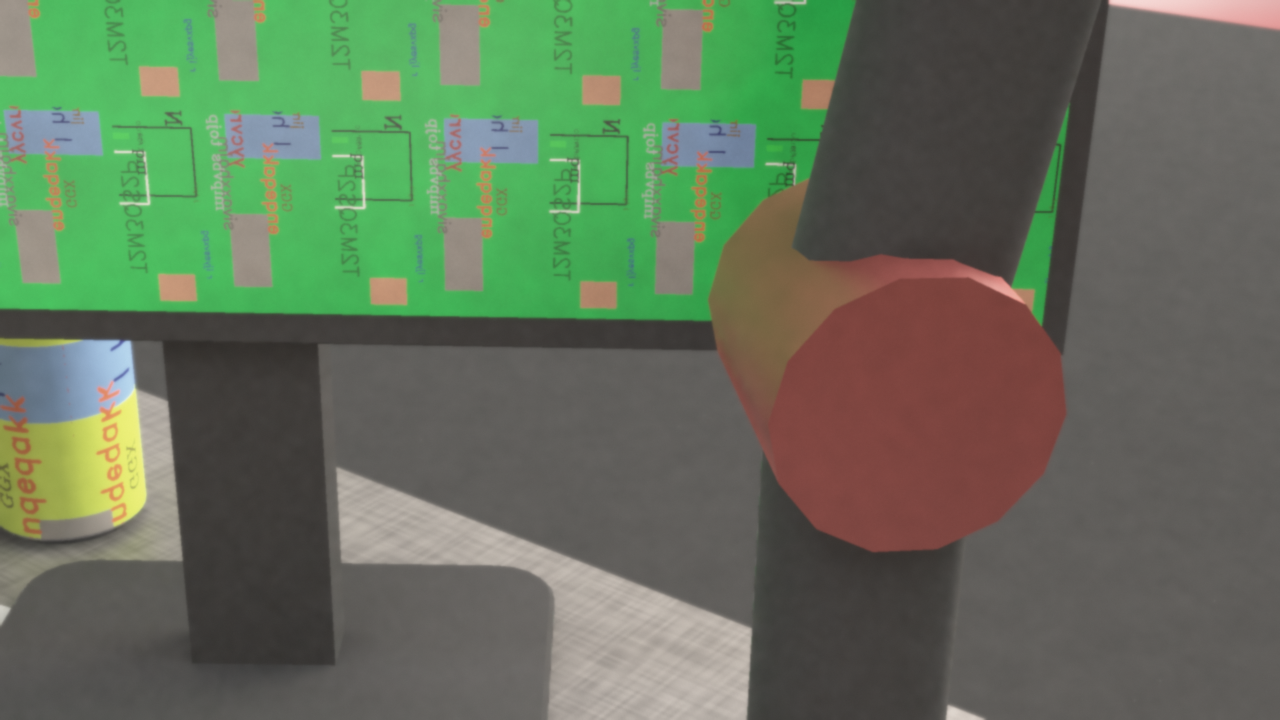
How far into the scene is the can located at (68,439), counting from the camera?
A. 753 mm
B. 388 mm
A
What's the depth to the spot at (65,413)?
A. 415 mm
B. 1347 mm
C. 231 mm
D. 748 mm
D
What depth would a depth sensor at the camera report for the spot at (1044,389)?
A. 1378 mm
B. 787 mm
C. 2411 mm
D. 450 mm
D
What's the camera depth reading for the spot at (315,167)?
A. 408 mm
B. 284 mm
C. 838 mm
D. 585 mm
D
